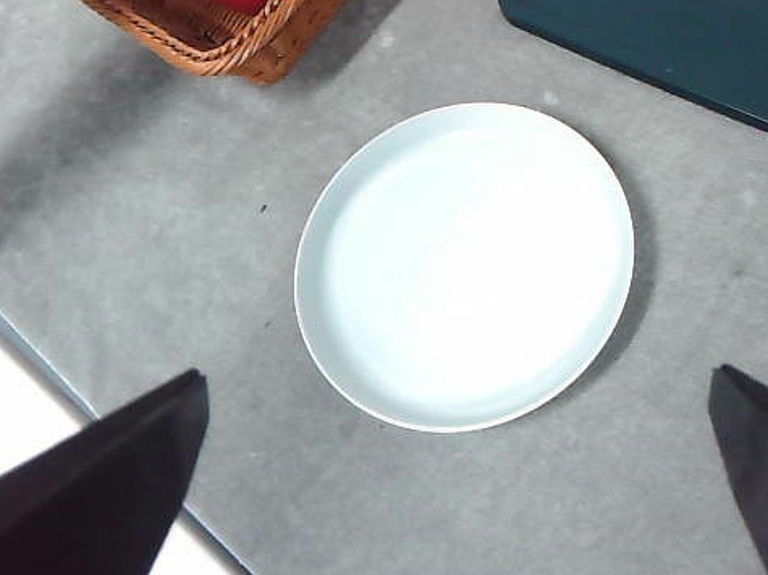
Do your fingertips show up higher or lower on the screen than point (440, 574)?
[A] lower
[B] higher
[B]
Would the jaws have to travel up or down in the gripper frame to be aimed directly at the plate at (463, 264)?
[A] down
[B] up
[A]
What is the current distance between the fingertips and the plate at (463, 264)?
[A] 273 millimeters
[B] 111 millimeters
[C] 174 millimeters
[A]
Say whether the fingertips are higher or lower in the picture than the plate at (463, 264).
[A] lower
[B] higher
[A]
